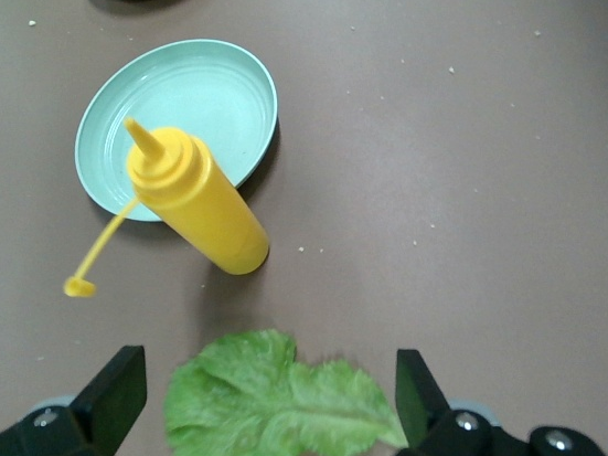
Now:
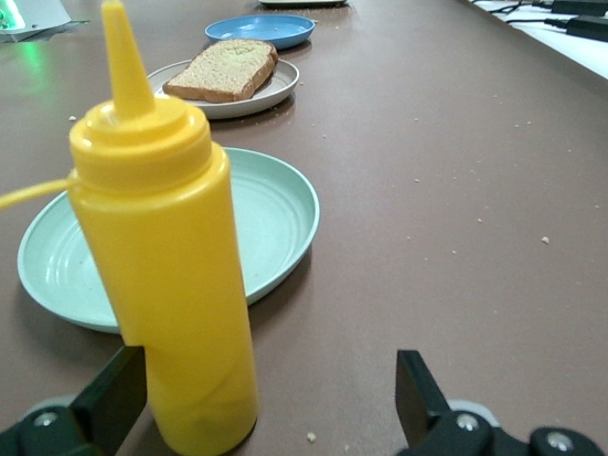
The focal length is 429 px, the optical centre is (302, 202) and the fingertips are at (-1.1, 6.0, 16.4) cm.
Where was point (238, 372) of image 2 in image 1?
[252, 234]
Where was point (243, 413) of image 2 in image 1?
[261, 249]
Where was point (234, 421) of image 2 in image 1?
[257, 254]
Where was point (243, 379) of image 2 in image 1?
[255, 235]
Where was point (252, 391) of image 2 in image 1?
[262, 237]
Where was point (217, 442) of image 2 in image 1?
[251, 265]
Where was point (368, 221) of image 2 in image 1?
[315, 83]
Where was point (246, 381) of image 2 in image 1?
[258, 235]
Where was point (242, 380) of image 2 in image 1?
[255, 236]
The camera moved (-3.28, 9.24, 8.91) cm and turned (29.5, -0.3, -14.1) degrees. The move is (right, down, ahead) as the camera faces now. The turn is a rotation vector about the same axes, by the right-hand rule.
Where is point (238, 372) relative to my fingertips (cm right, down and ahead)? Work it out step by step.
Same point in image 1: (252, 234)
Lens distortion: small
Without the rotation = (252, 234) rotated by (-29.5, 0.3, 14.1) degrees = (207, 469)
Shift in y = 469 - 372 = 97 px
Pixels from centre = 469 - 202 = 267 px
Depth = (focal length * move down - pixels from centre * move ahead) / shift = (429 * 9.24 - 267 * 8.91) / 97 = (3963.96 - 2378.97) / 97 = 1584.99 / 97 = 16.3 cm
Right of the camera = (x - centre x) * depth / focal length = (238 - 302) * 16.3 / 429 = -2.4 cm
Down from the camera = (y - centre y) * depth / focal length = (372 - 202) * 16.3 / 429 = 6.5 cm
From the fingertips = (right, down, depth) - fingertips = (-2.4, 6.5, 16.3) - (-1.1, 6.0, 16.4) = (-1.3, 0.5, -0.1) cm
Is that point where the fingertips would close? yes
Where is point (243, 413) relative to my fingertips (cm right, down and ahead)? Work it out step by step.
Same point in image 1: (261, 249)
Lens distortion: small
Without the rotation = (261, 249) rotated by (-29.5, 0.3, 14.1) degrees = (211, 493)
Shift in y = 493 - 413 = 80 px
Pixels from centre = 493 - 202 = 291 px
Depth = (focal length * move down - pixels from centre * move ahead) / shift = (429 * 9.24 - 291 * 8.91) / 80 = (3963.96 - 2592.81) / 80 = 1371.15 / 80 = 17.1 cm
Right of the camera = (x - centre x) * depth / focal length = (243 - 302) * 17.1 / 429 = -2.4 cm
Down from the camera = (y - centre y) * depth / focal length = (413 - 202) * 17.1 / 429 = 8.4 cm
From the fingertips = (right, down, depth) - fingertips = (-2.4, 8.4, 17.1) - (-1.1, 6.0, 16.4) = (-1.3, 2.4, 0.7) cm
Is that point where the fingertips would close? no
